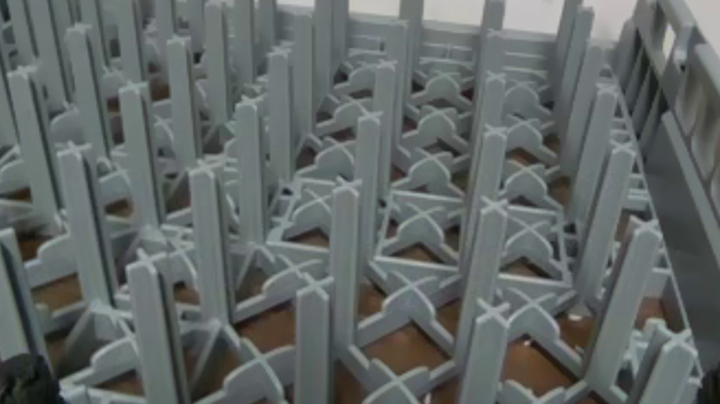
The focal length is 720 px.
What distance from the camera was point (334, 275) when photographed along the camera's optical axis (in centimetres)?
28.2

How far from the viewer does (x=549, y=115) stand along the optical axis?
47.5 cm

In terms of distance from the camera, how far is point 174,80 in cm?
38.2

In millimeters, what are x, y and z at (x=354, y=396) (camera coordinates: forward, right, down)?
(290, -2, 77)

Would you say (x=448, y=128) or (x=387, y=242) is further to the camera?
(x=448, y=128)

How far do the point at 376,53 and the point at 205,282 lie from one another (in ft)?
0.943

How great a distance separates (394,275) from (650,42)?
23.5 centimetres

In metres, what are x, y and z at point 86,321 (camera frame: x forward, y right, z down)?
(0.309, -0.116, 0.050)

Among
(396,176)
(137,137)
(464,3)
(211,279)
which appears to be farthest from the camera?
(464,3)

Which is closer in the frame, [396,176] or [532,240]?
[532,240]

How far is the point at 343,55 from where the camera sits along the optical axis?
20.64 inches

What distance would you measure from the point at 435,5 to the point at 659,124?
25.4 centimetres

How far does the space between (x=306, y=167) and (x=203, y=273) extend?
0.129 m

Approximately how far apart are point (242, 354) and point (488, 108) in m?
0.229

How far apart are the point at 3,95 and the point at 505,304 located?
0.298m

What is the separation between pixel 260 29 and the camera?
0.513m

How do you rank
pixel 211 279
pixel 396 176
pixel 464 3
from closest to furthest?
pixel 211 279, pixel 396 176, pixel 464 3

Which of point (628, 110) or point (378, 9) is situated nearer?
point (628, 110)

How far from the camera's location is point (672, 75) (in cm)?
39.6

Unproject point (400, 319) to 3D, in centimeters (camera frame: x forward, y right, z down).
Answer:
(32.2, 1.8, 5.2)

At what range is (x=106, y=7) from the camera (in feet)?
1.731

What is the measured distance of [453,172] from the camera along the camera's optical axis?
0.414 metres

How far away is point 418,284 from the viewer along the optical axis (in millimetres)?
328
